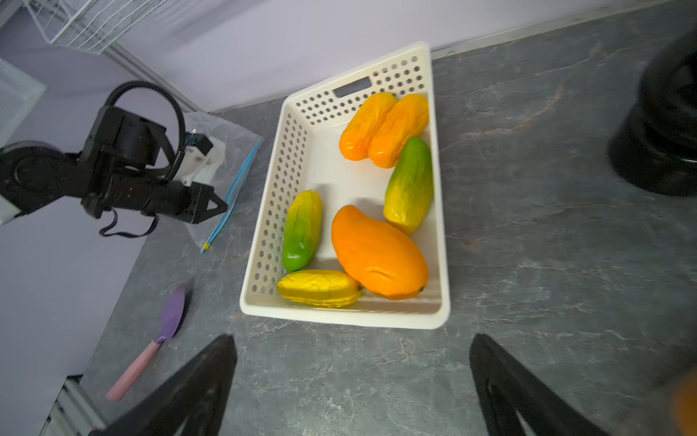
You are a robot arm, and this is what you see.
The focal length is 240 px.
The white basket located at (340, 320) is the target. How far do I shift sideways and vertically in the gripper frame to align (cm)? 1.1 cm left; 11.5 cm down.
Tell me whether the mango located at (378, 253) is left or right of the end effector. Right.
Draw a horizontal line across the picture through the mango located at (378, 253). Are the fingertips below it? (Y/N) Y.
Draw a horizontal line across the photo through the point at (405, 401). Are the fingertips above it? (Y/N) Y.
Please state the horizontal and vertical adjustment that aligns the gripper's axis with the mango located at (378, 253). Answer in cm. 3.0 cm right; 7.1 cm down.
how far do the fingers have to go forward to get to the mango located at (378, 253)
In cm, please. Roughly 16.2 cm.
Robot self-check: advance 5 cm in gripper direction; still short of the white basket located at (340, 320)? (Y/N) Y.
